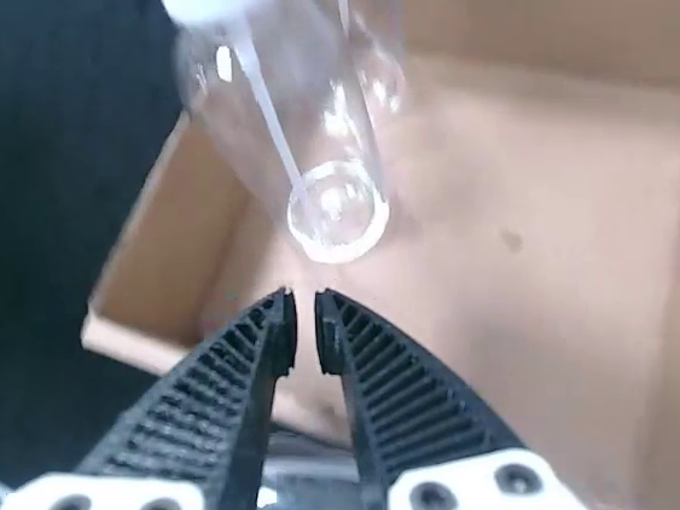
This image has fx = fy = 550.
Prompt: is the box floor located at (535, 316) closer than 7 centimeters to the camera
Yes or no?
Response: no

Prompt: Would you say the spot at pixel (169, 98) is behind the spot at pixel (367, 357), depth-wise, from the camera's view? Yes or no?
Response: yes

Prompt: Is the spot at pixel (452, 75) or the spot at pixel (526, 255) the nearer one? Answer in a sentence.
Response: The spot at pixel (526, 255) is closer to the camera.

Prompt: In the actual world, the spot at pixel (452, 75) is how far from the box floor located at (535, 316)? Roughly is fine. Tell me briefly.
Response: Roughly 10 centimeters.

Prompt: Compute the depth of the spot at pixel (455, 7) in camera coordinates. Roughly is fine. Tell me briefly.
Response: 19 centimeters from the camera.

